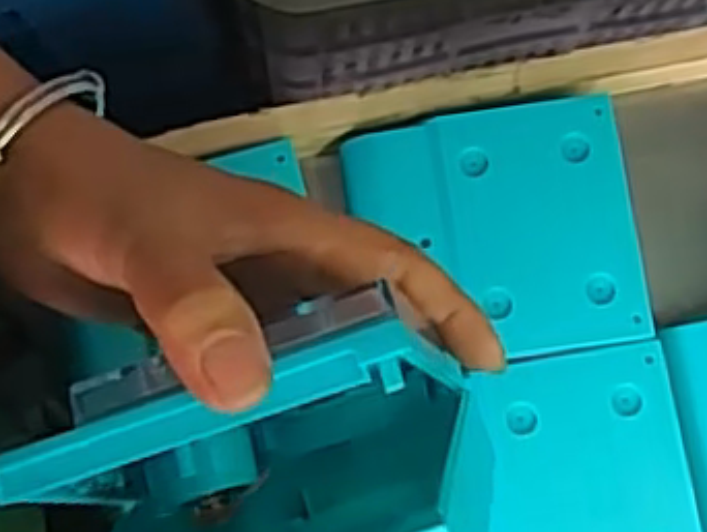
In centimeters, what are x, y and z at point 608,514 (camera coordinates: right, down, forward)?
(9.9, 9.6, 47.2)

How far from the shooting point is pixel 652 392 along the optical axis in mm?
477

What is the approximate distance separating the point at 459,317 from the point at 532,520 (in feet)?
0.51

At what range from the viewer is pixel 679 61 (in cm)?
50.4

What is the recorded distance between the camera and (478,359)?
349 mm

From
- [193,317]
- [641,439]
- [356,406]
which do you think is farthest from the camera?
[641,439]

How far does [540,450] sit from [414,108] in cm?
14.9

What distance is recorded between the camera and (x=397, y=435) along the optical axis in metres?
0.37

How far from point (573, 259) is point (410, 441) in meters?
0.15

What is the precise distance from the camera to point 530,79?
50.3 centimetres

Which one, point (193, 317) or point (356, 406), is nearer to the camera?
point (193, 317)

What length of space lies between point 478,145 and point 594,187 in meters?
0.05

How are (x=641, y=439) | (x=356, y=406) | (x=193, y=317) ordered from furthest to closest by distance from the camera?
1. (x=641, y=439)
2. (x=356, y=406)
3. (x=193, y=317)

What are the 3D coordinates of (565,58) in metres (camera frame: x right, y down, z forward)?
(0.090, -0.088, 0.503)

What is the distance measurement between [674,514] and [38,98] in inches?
11.60

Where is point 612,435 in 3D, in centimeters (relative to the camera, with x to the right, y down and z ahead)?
(10.2, 6.6, 47.5)

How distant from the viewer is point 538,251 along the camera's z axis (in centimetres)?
48.5

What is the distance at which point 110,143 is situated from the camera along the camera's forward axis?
0.33 metres

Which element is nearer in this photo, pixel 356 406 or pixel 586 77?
pixel 356 406

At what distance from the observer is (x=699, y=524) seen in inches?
18.63

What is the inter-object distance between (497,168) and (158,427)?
0.772ft

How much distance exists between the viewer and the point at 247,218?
1.053 feet
